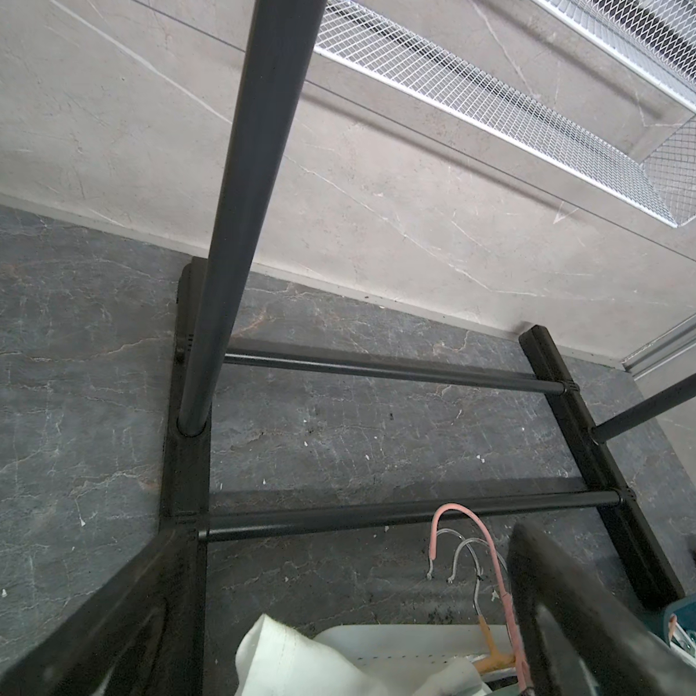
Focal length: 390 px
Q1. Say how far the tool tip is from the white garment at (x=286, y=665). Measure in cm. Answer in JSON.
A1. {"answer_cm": 15.9}

